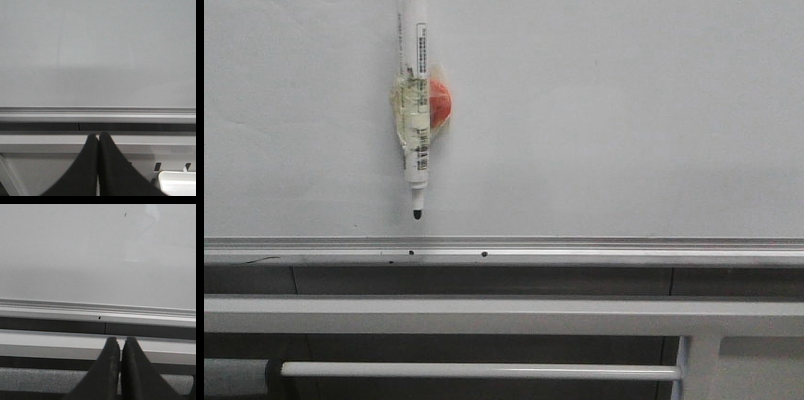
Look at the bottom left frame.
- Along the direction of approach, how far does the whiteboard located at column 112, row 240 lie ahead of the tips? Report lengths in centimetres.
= 13.4
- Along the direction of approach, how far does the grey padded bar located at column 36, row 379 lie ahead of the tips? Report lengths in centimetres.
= 12.0
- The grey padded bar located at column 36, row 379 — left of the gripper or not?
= yep
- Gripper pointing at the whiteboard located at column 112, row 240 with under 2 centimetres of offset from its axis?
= nope
